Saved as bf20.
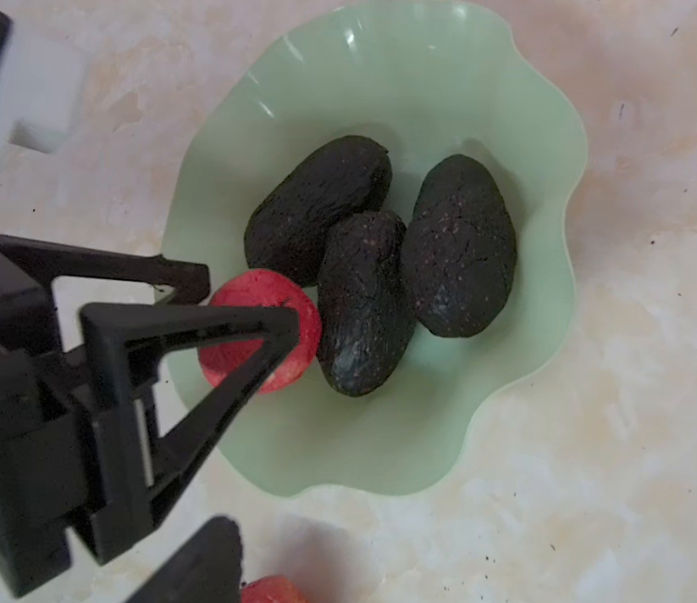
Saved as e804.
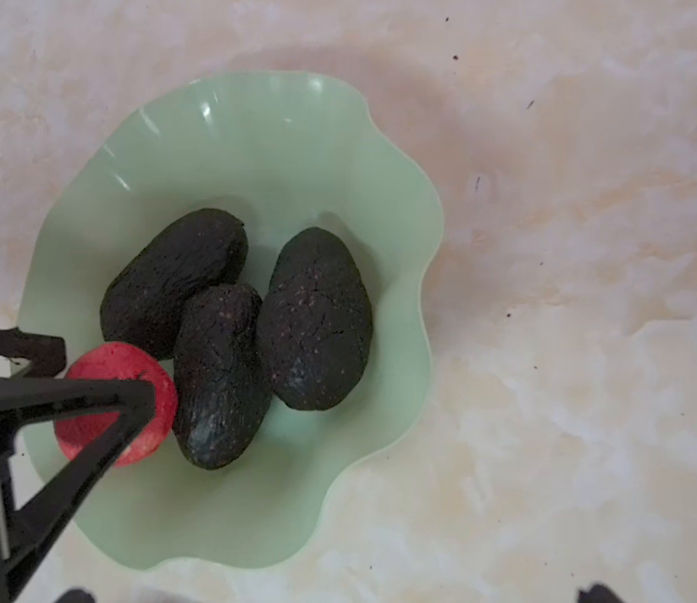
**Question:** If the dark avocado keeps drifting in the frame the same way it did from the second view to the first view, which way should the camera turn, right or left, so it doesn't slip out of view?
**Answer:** Right

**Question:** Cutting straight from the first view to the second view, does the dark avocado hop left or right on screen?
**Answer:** Left

